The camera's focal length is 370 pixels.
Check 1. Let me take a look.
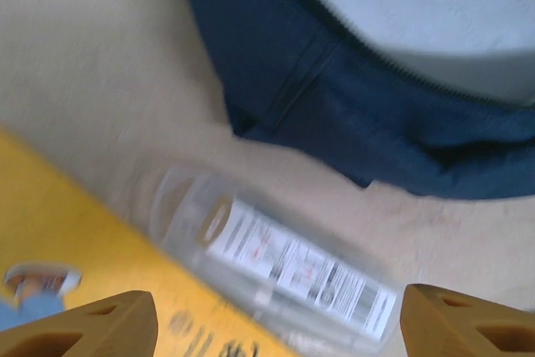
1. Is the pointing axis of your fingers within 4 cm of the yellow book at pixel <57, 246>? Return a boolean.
false
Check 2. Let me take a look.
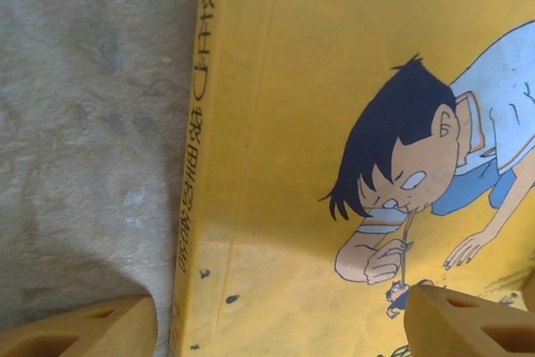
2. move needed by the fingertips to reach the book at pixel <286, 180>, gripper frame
0.2 cm right, 3.8 cm up, 0.5 cm back
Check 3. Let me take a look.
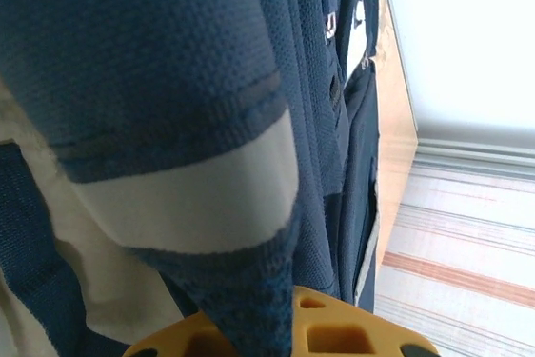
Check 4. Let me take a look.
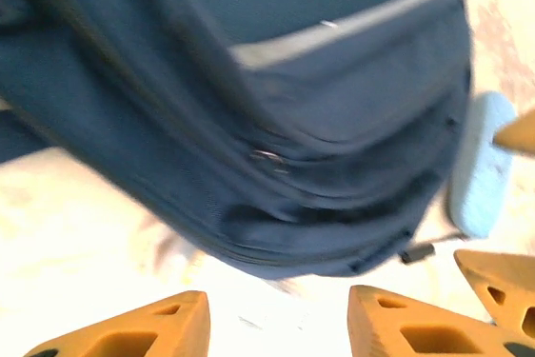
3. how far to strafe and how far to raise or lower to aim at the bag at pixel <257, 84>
0.7 cm left, 3.8 cm up
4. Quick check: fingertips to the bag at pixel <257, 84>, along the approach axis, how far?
7.4 cm
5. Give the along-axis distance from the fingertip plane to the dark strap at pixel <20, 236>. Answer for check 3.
6.1 cm
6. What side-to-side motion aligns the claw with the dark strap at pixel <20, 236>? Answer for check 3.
11.1 cm left
